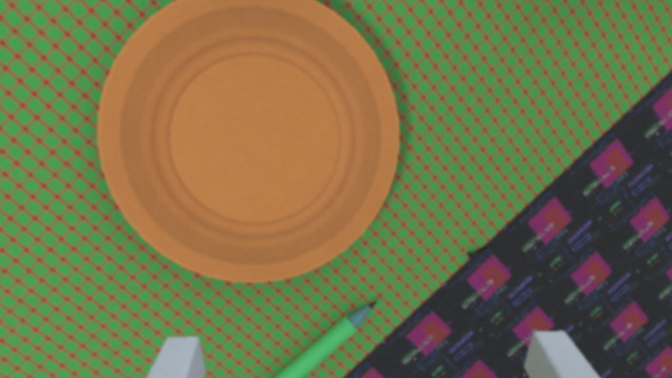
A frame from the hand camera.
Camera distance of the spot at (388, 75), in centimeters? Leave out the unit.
39.5
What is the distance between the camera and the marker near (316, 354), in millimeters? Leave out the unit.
420
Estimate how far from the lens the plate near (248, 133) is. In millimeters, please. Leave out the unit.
379
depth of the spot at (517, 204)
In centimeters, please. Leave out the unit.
44.6
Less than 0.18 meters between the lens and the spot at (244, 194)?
No.
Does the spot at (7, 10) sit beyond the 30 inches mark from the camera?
No.
